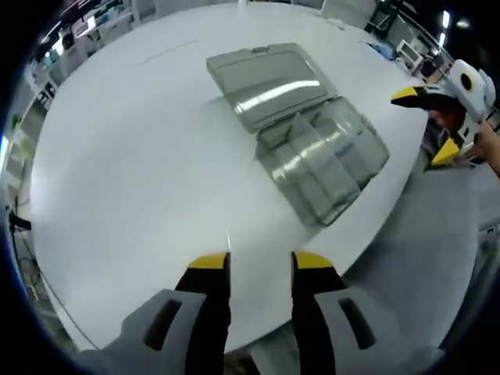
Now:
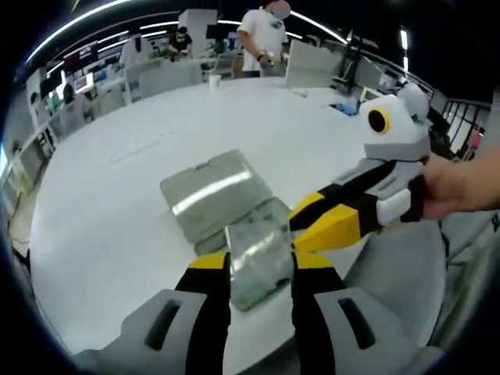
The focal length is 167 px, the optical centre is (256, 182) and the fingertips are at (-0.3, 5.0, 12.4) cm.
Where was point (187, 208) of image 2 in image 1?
[243, 91]
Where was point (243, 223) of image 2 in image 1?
[309, 116]
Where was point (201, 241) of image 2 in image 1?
[267, 128]
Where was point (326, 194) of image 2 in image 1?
[418, 92]
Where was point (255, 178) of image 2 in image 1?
[318, 74]
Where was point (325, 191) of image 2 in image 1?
[417, 90]
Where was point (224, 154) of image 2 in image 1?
[284, 44]
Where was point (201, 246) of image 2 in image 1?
[265, 133]
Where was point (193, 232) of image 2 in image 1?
[254, 117]
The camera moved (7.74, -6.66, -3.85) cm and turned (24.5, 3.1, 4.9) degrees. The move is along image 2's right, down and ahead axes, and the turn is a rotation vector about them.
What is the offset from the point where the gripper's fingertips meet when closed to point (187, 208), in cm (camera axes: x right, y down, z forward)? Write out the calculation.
Match in image 1: (243, 91)
Lens distortion: too large to triangulate
Depth by eye ≈ 24.7 cm
Right of the camera ≈ -11.1 cm
Down from the camera ≈ 4.3 cm
Offset = (right, down, depth) - fingertips = (-11.1, 4.3, 24.7) - (-0.3, 5.0, 12.4) = (-10.8, -0.7, 12.3) cm
Between the fingers? no
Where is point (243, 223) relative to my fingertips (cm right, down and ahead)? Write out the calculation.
Match in image 1: (309, 116)
Lens distortion: too large to triangulate
Depth by eye ≈ 26.5 cm
Right of the camera = (x - centre x) * depth / focal length = (243 - 256) * 26.5 / 167 = -2.1 cm
Down from the camera = (y - centre y) * depth / focal length = (223 - 182) * 26.5 / 167 = 6.5 cm
Offset = (right, down, depth) - fingertips = (-2.1, 6.5, 26.5) - (-0.3, 5.0, 12.4) = (-1.8, 1.5, 14.1) cm
Between the fingers? no
